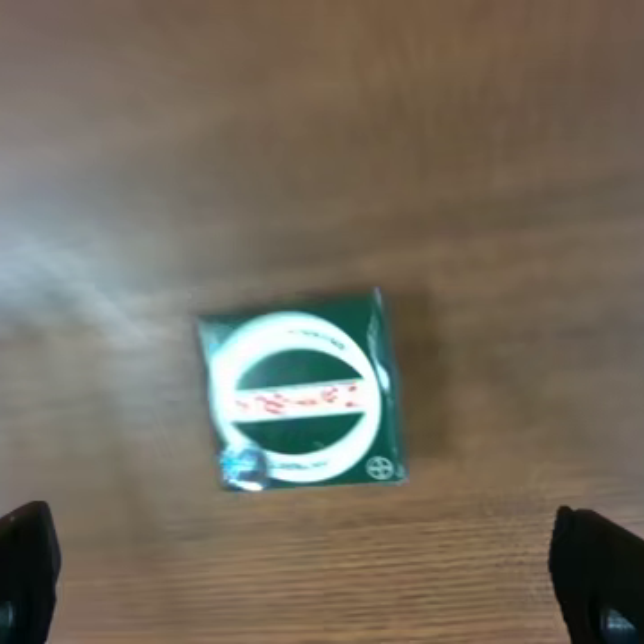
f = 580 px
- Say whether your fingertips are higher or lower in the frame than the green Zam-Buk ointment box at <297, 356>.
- Lower.
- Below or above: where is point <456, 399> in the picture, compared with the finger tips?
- Above.
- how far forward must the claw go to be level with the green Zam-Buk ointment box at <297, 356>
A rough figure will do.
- 10 cm.
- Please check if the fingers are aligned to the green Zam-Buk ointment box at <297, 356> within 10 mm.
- No.
